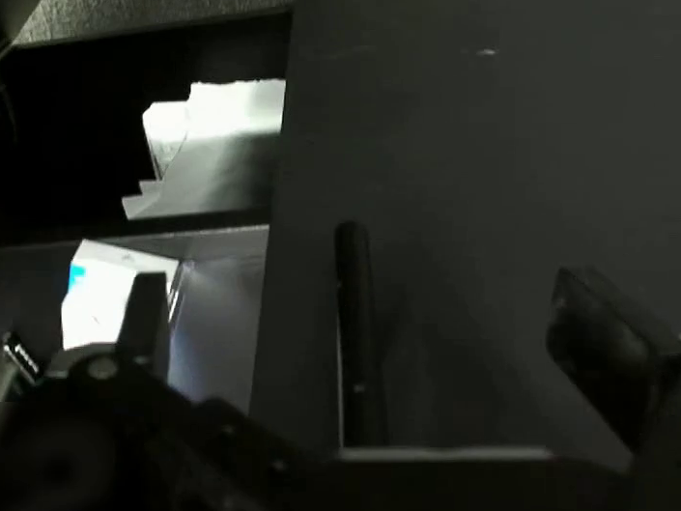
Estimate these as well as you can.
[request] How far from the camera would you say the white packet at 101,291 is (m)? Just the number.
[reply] 0.360
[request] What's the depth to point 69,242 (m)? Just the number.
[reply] 0.374
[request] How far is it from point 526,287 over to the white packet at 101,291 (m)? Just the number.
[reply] 0.213
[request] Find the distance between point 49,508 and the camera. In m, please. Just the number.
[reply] 0.106
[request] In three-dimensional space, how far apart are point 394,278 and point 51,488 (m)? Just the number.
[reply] 0.183
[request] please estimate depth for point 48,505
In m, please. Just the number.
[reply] 0.106
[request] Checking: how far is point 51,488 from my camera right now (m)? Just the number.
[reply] 0.107
